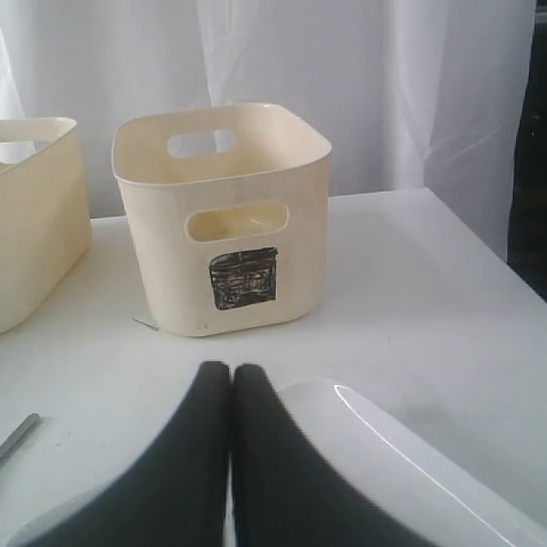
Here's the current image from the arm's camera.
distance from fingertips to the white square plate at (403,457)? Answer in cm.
Roughly 26.3cm.
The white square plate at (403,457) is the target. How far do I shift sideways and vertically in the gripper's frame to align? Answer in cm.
Right 10.7cm and down 16.5cm.
